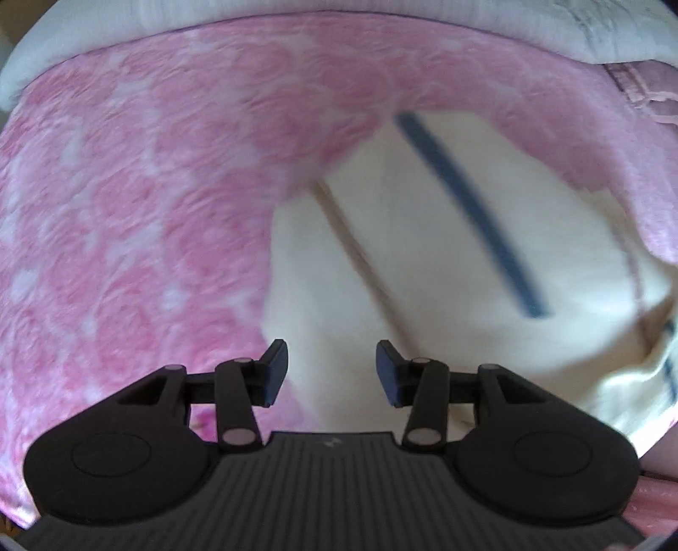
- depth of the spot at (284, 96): 34.0 centimetres
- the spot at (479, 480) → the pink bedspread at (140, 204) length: 35.4 centimetres
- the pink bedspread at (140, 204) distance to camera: 28.7 centimetres
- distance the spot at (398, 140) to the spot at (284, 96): 14.9 centimetres
